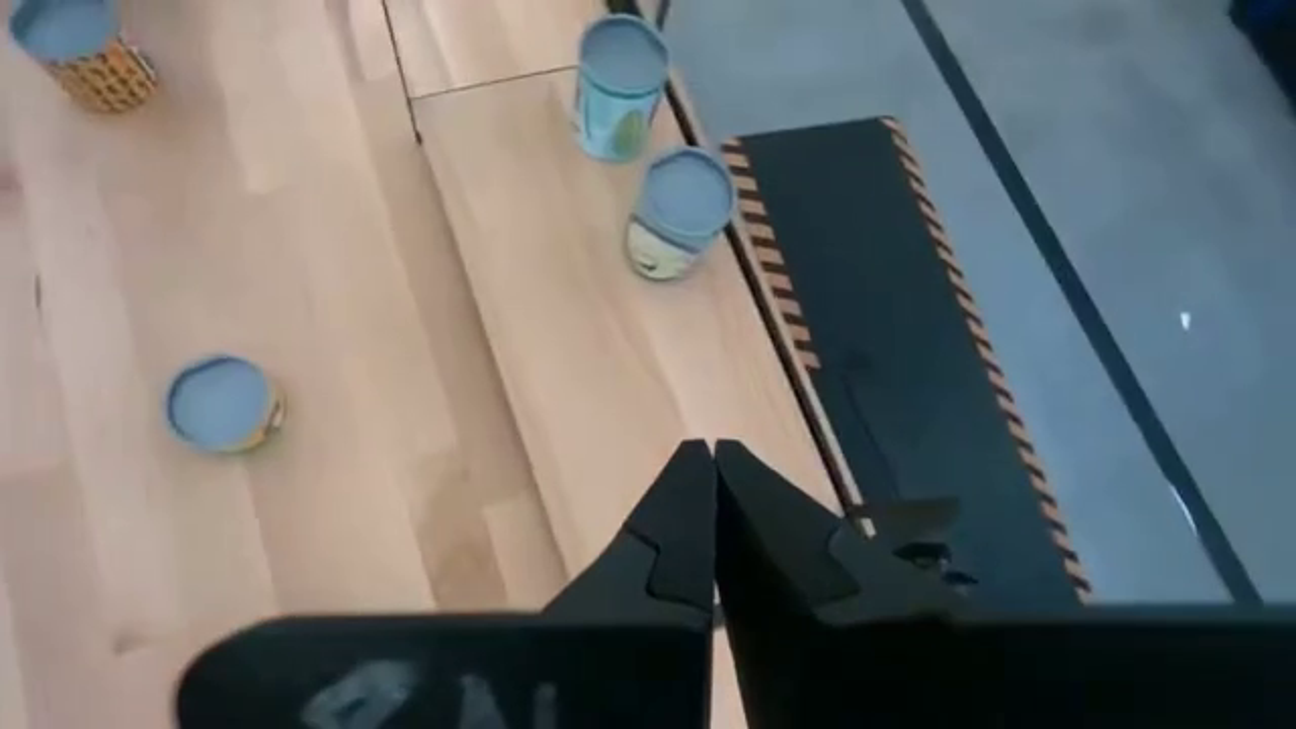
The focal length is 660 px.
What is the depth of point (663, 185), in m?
0.428
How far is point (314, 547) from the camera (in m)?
0.443
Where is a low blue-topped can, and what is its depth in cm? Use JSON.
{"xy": [622, 47], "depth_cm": 45.0}
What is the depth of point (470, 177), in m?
0.491
